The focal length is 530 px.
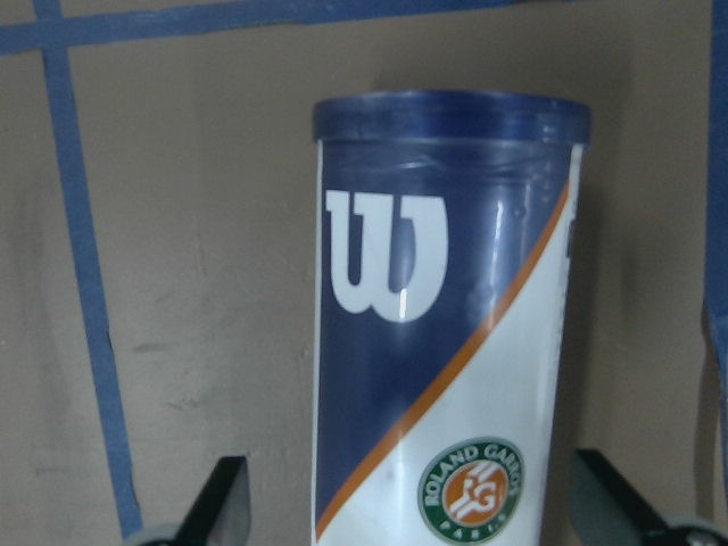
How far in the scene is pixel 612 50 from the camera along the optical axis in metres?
0.181

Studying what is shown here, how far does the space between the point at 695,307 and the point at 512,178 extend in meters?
0.124

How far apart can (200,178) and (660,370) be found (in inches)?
7.43

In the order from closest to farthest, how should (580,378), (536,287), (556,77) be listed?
(536,287), (556,77), (580,378)

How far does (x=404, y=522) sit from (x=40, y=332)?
0.532 ft

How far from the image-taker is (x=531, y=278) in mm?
128

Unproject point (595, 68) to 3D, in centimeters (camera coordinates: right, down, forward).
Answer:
(8.0, -7.1, 18.3)

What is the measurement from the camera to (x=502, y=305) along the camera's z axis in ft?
0.416

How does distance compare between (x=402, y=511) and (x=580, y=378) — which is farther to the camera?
(x=580, y=378)

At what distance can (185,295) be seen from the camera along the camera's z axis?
0.204m

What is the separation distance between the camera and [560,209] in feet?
0.422

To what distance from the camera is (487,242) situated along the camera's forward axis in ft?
0.402

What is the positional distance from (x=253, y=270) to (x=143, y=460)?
0.310 feet

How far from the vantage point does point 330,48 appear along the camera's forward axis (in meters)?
0.185

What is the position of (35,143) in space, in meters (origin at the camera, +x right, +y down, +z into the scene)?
(-0.122, -0.049, 0.195)

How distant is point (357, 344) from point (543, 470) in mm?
65

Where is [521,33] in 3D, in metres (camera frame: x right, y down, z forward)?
(0.054, -0.083, 0.181)

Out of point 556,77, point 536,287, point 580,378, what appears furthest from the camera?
point 580,378

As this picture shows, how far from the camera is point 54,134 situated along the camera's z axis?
0.637 feet

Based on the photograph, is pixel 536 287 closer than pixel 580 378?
Yes

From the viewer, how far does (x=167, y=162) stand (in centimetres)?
19.4

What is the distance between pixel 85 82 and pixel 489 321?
166 millimetres

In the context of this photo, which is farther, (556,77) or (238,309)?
(238,309)
